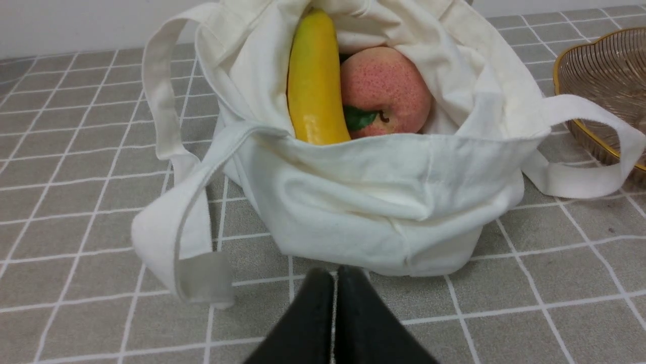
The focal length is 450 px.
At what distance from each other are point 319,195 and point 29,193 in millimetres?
267

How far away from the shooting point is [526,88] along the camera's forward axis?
11.07 inches

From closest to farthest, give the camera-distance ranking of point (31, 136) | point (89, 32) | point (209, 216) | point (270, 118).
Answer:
point (270, 118) < point (209, 216) < point (31, 136) < point (89, 32)

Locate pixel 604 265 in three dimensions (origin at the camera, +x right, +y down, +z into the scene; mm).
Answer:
(167, 47, 274)

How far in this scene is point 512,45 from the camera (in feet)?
1.71

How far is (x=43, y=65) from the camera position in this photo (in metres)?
0.53

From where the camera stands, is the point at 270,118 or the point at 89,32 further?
the point at 89,32

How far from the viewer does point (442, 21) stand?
0.30 metres

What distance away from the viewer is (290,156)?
23.0 centimetres

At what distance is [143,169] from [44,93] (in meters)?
0.20

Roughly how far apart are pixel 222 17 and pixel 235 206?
129 millimetres

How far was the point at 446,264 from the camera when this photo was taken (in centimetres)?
25.7

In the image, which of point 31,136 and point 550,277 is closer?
point 550,277

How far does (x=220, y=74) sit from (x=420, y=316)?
0.619ft

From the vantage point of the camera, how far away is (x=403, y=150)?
22.6cm

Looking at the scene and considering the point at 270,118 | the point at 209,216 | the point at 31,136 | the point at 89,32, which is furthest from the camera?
the point at 89,32

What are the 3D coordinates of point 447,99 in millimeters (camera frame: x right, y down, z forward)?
(79, -57, 293)

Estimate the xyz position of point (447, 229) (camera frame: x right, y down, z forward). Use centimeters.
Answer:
(6.5, 2.2, 24.3)

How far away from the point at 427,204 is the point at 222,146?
0.350ft

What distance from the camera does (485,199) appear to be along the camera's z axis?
0.25m

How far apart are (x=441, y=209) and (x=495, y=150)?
0.04m

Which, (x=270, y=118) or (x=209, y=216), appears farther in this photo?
(x=209, y=216)

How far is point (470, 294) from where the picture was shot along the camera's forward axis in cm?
26.5
